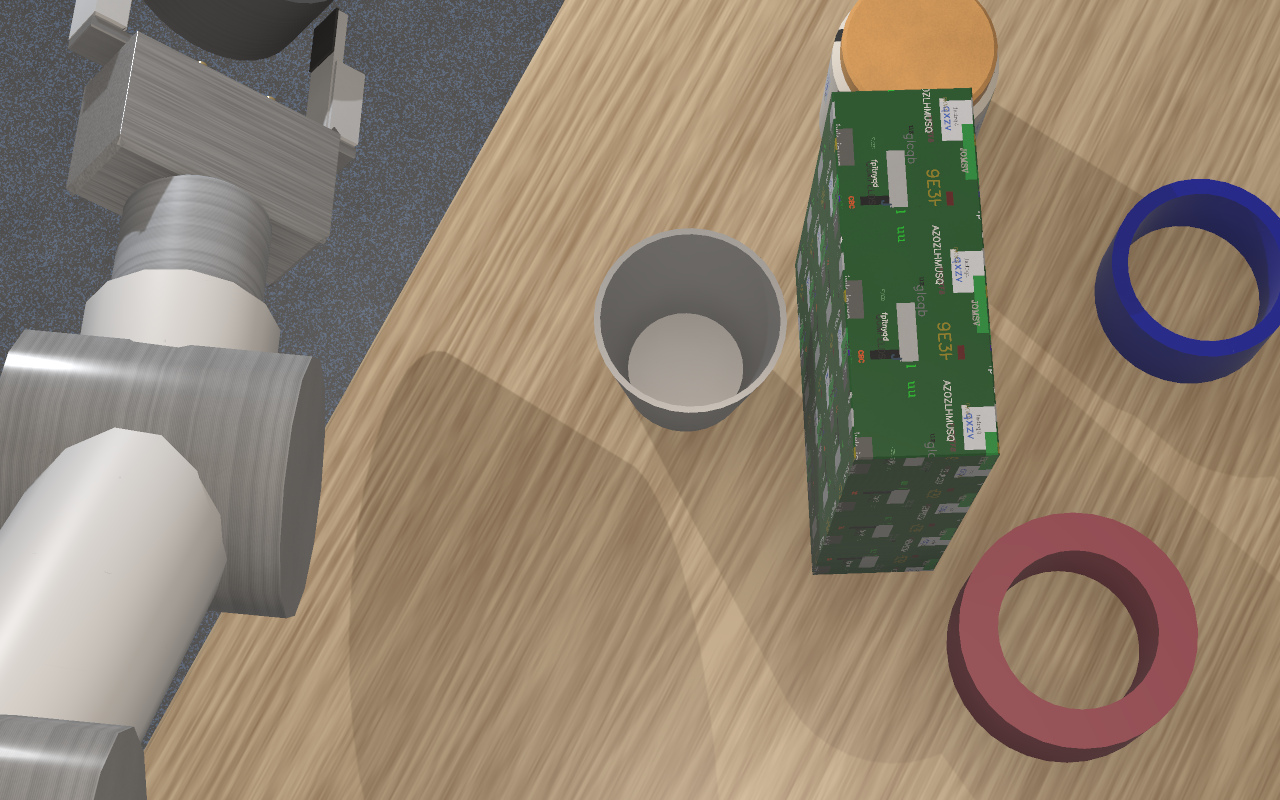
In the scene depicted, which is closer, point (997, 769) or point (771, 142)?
point (997, 769)

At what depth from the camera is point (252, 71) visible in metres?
2.260

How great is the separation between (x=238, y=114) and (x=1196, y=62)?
1.750 ft

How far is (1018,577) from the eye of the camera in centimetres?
126.6

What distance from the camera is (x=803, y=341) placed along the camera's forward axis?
1297mm

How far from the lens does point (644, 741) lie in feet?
4.158

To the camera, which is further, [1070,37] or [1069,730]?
[1070,37]

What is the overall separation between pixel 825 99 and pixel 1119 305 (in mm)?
178

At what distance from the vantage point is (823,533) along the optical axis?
1.220 m

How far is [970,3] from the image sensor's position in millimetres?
1257

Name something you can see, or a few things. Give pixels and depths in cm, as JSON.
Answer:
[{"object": "cup", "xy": [689, 326], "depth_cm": 132.0}]

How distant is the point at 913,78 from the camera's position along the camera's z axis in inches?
49.08

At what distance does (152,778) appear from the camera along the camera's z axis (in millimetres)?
1260

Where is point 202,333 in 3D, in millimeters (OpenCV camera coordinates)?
(-168, -26, 1009)

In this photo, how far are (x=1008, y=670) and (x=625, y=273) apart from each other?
10.27 inches

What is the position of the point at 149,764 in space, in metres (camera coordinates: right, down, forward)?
(-0.236, 0.175, 1.262)

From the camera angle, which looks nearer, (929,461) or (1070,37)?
(929,461)

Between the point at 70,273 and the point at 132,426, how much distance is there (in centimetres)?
128.1
